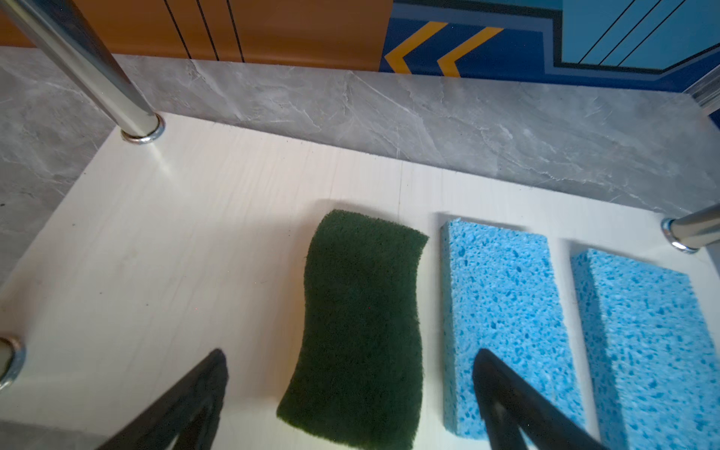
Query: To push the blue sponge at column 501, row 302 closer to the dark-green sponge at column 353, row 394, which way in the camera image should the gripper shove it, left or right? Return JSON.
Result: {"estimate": "left"}
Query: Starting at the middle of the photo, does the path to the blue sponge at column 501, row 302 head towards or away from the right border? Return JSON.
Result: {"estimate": "towards"}
